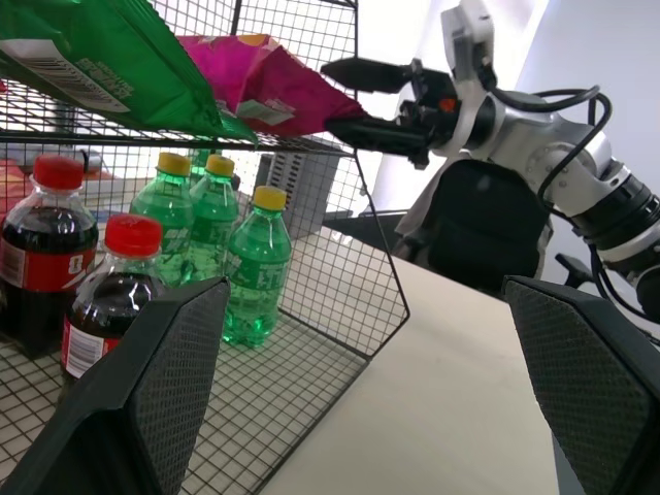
[request] Let me know the depth of the surface at (644, 308). (in inches) A rough figure will do.
[reply] Approx. 13 inches.
[request] Let me know the depth of the surface at (287, 251). (in inches) A rough figure will do.
[reply] Approx. 15 inches.
[request] Let me know the depth of the surface at (31, 401). (in inches) A rough figure will do.
[reply] Approx. 11 inches.
